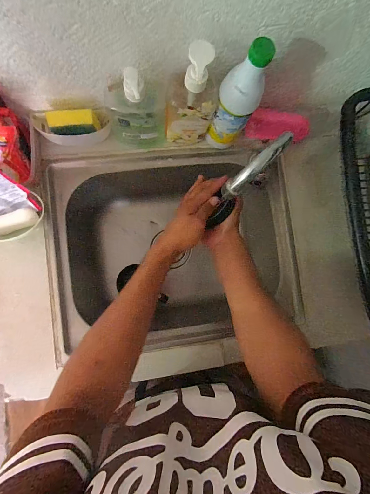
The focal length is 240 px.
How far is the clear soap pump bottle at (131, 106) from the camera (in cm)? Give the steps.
Opposite edges: (133, 67), (134, 147)
Physical size ≈ 13.6 cm
Apparent size = √((134 - 133)² + (147 - 67)²) = 80 px
Depth = focal length · physical size / apparent size = 240 · 13.6 / 80 = 40.8 cm
